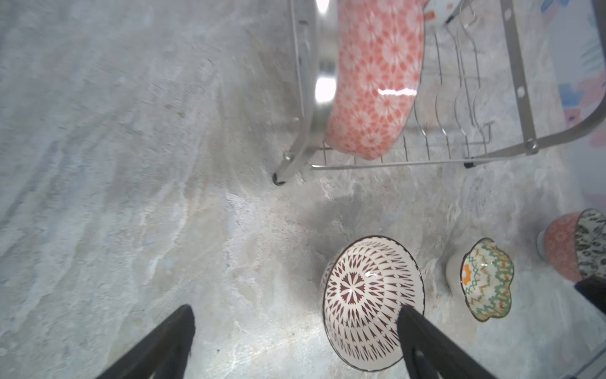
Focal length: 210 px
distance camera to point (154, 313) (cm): 19.7
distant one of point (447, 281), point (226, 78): point (447, 281)
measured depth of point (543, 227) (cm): 38.1
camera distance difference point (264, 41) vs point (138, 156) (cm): 4.8
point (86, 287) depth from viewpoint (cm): 18.4
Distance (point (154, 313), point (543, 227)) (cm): 60.5
